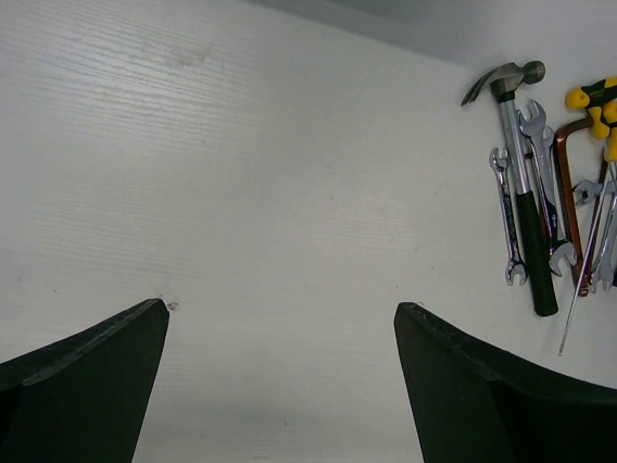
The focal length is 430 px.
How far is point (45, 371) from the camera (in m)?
0.084
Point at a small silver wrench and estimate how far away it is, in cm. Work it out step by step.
Pixel: (516, 267)
Opposite edges: (500, 157), (516, 275)
Size in pixels = sqrt((516 - 500)^2 + (275 - 157)^2) = 119 px
Real size ≈ 11.6 cm
Depth = focal length * real size / size in pixels = 430 * 11.6 / 119 = 41.9 cm
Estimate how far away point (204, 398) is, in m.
0.348
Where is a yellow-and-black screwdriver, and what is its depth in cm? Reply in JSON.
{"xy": [587, 97], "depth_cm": 40.1}
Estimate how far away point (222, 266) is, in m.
0.340
